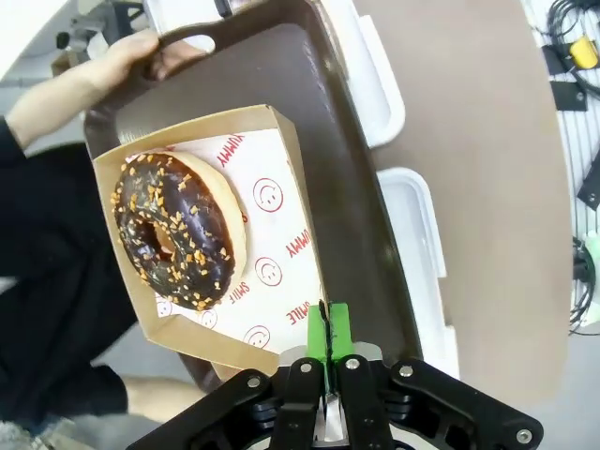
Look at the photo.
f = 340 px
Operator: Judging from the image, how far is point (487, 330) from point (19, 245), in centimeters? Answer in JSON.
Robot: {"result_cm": 80.7}
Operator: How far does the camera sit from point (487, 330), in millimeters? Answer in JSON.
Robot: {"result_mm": 530}
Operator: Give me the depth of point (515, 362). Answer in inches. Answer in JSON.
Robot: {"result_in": 21.2}
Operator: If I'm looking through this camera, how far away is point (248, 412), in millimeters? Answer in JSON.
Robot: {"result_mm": 91}
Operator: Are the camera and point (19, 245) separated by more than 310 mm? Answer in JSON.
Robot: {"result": true}
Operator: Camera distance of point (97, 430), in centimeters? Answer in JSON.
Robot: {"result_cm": 284.4}
